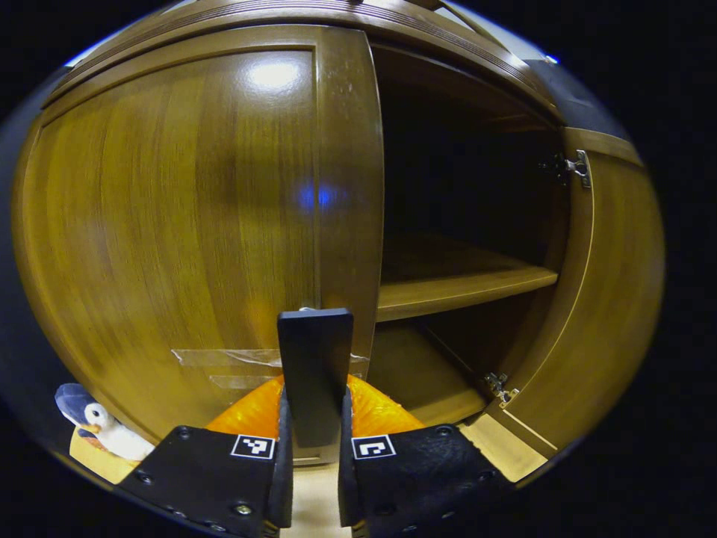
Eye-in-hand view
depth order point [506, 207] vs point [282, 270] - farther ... point [506, 207]
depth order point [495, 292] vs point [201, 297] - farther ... point [495, 292]
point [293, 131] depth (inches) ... 3.3
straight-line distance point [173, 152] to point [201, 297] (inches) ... 3.2
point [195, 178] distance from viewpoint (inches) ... 3.0
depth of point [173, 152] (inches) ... 2.7
